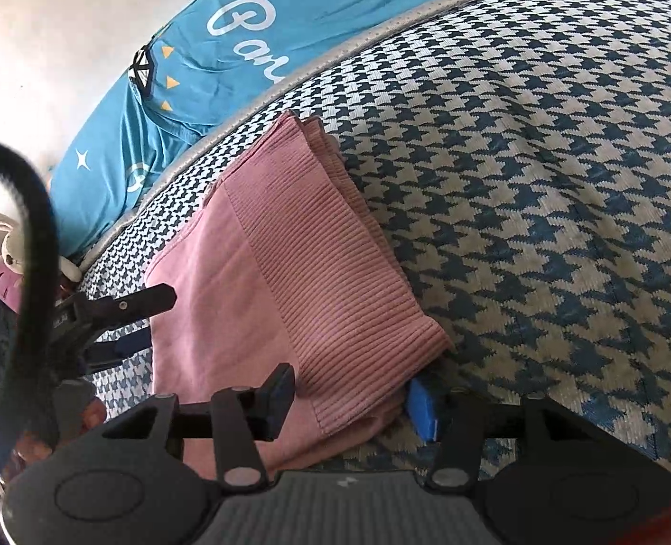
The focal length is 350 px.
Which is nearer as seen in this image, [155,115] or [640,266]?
[640,266]

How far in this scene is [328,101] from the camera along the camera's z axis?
0.310 m

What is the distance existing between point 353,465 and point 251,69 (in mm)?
437

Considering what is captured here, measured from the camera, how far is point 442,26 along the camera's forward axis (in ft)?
0.913

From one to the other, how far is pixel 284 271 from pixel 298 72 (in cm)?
29.9

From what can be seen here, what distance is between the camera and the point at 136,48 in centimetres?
41.4

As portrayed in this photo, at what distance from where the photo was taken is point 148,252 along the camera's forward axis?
399 mm

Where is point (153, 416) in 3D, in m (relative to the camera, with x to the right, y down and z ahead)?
(-0.047, 0.036, 0.076)

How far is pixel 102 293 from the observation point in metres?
0.461

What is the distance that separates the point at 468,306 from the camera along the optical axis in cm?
16.1

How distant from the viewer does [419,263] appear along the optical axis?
0.619 ft

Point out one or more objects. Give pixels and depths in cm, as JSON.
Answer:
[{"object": "blue pillow", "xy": [228, 46], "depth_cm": 36.4}, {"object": "blue sheet", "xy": [228, 22], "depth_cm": 34.3}, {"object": "folded pink garment", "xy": [295, 292], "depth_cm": 18.9}]

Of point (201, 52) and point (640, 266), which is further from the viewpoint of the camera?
point (201, 52)

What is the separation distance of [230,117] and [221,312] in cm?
31.2

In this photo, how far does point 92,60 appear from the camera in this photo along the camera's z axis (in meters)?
0.406

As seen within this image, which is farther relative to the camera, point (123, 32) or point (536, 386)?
point (123, 32)

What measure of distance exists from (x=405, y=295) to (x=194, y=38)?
426 millimetres

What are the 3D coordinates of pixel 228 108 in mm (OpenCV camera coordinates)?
(-144, -219, 421)
